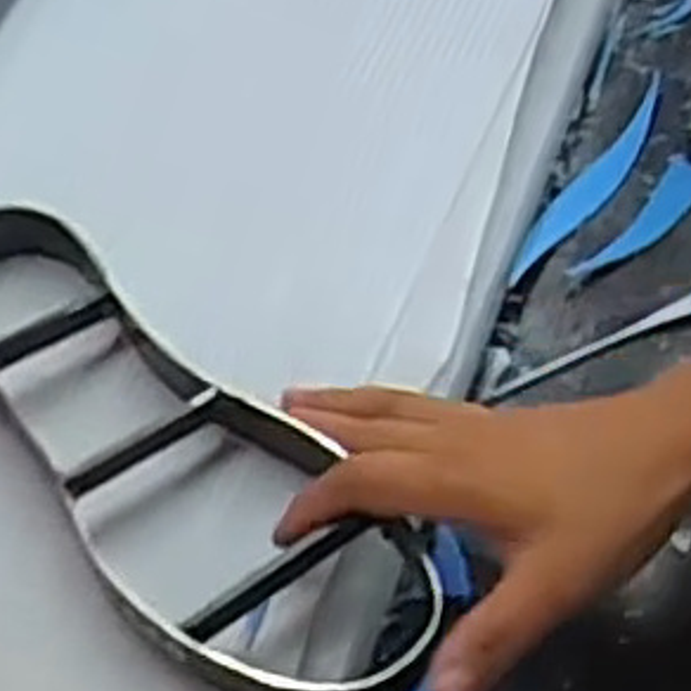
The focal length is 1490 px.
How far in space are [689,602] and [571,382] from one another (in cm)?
12.1

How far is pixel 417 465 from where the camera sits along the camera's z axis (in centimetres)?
51.2

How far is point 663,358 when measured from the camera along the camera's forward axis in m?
0.643

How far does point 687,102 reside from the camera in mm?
726

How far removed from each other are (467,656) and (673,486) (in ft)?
0.288

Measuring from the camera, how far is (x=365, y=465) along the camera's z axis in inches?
20.44

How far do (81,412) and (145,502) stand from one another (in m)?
0.053

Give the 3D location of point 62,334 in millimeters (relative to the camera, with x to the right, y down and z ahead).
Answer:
(-109, -4, 594)

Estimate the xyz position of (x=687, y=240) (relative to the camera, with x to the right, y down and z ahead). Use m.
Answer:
(0.160, -0.050, 0.689)

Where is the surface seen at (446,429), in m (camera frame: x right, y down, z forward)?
(0.036, 0.030, 0.536)

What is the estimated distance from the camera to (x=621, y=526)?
479 mm

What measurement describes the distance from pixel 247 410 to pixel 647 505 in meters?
0.160

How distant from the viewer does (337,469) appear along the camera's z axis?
52.6 centimetres

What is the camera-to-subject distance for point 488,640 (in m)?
0.474

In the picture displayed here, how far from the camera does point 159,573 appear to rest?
0.582 meters

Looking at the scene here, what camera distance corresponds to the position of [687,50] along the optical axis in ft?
2.469

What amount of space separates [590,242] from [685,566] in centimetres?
17.8

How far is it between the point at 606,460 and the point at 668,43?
1.095ft
